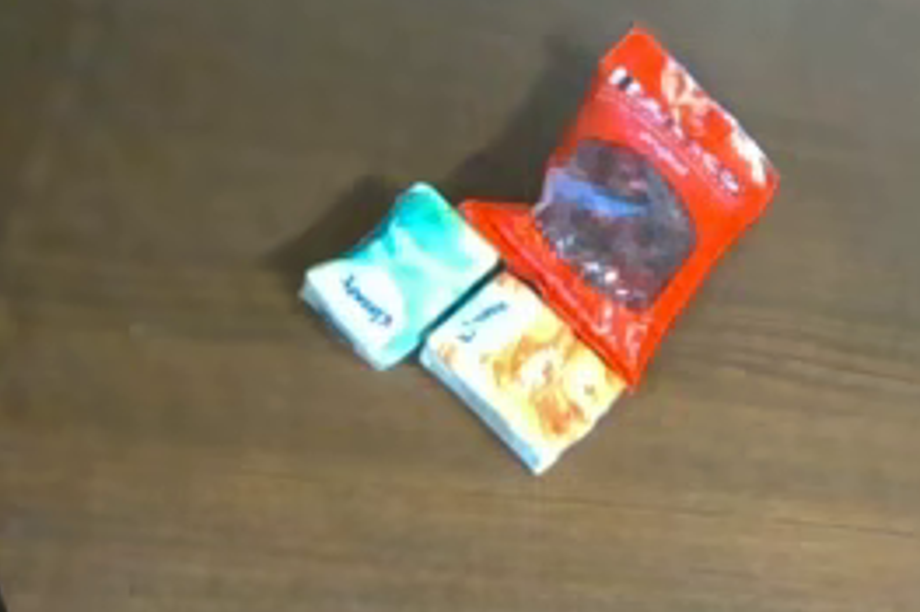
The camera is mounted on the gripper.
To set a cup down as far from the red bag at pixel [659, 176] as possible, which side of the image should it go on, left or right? left
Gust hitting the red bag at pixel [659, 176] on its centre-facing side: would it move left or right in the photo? right
